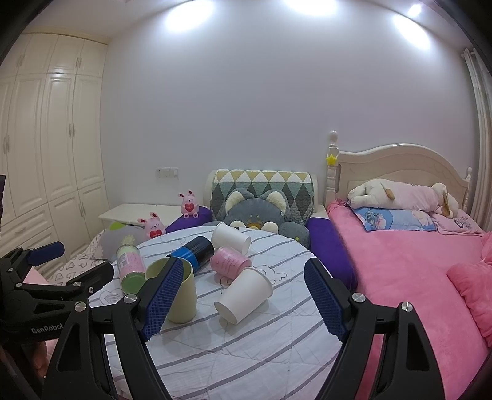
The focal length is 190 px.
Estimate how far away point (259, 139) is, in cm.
123.6
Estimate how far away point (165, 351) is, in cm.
21.4
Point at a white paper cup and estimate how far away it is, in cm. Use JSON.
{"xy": [251, 288], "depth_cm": 29.2}
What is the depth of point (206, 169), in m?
1.40
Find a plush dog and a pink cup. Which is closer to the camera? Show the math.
Plush dog: at (378, 193), depth ≈ 94.8 cm
Pink cup: at (228, 261), depth ≈ 37.7 cm
Compare the depths: 37.7 < 94.8
Answer: pink cup
